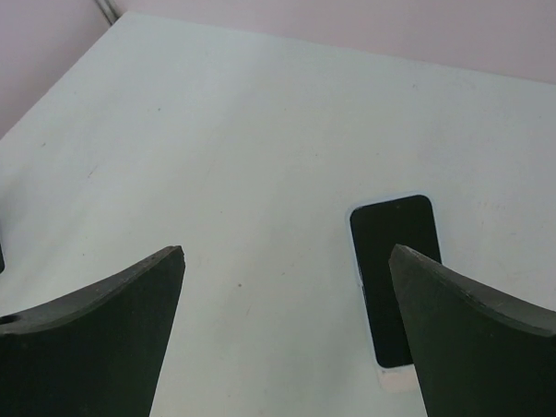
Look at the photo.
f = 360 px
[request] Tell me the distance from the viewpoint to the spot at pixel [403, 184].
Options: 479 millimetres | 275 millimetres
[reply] 479 millimetres
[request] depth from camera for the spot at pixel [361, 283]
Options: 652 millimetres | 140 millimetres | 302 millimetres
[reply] 302 millimetres
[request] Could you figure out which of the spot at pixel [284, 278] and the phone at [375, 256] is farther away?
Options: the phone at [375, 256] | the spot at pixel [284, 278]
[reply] the spot at pixel [284, 278]
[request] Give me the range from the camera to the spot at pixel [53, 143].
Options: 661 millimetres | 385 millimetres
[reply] 661 millimetres
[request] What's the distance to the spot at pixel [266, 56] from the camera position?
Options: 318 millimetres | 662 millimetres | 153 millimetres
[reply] 662 millimetres
